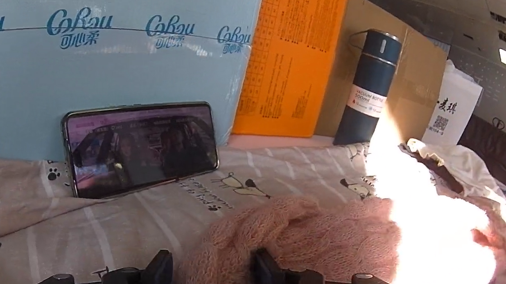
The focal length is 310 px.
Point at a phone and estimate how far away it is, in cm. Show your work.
Location: (139, 155)
Edges: (134, 106), (146, 187)
Size in the image = √((146 - 134)² + (187 - 106)²) = 82 px
Actual size ≈ 7.3 cm
Depth = focal length × actual size / size in the image = 310 × 7.3 / 82 = 27.6 cm
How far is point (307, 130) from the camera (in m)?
0.503
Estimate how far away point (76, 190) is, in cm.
22.4
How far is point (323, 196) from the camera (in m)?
0.285
